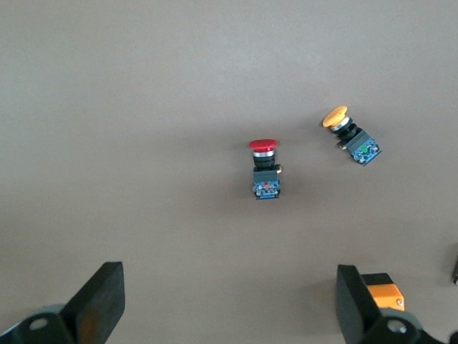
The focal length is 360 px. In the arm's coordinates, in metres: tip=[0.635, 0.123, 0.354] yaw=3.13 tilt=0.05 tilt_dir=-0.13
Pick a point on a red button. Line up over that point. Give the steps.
Red button: at (262, 145)
Going straight down, the gripper lands at: (260, 159)
Error right in the picture ≈ 0.003 m
Error up in the picture ≈ 0.018 m
Picture right, in the arm's axes = (cos(yaw), sin(yaw)) = (cos(3.13), sin(3.13)) = (-1.000, 0.012)
Picture up, in the arm's axes = (-sin(yaw), cos(yaw)) = (-0.012, -1.000)
Move = error right * picture right + error up * picture up = 0.003 * (-1.000, 0.012) + 0.018 * (-0.012, -1.000) = (-0.003, -0.018) m
New position = tip + move = (0.635, 0.123) + (-0.003, -0.018) = (0.632, 0.105) m
Length of the move = sqrt((-0.003)^2 + (-0.018)^2) = 0.018 m
Lined up already (within 0.02 m)? 0.018 < 0.02, so yes
